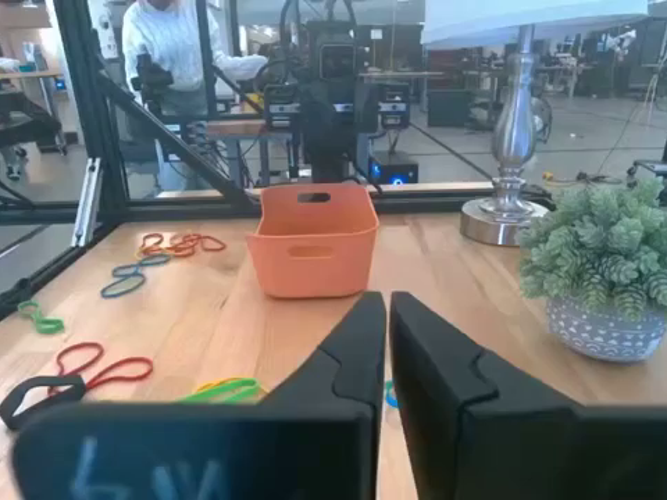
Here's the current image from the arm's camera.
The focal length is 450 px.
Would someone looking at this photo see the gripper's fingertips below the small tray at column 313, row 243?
yes

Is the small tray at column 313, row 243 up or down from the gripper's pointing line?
down

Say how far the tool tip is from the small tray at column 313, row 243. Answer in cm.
around 34.7 centimetres

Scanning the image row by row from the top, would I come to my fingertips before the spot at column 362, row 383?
yes

